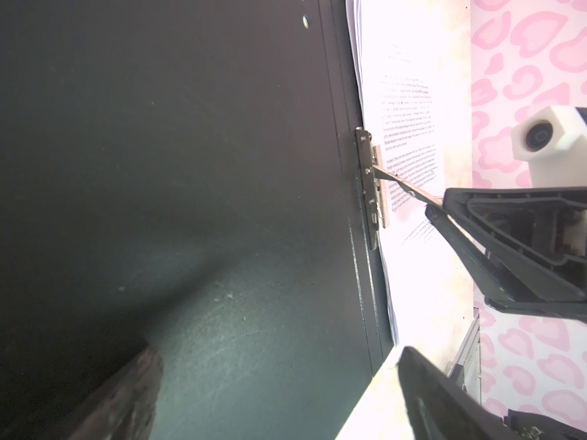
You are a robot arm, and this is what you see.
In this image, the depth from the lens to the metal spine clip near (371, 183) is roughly 21.2 centimeters.
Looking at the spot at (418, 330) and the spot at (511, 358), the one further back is the spot at (511, 358).
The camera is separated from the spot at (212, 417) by 11.4 centimeters.
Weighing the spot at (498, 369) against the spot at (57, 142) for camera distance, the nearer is the spot at (57, 142).
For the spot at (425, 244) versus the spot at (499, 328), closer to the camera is the spot at (425, 244).
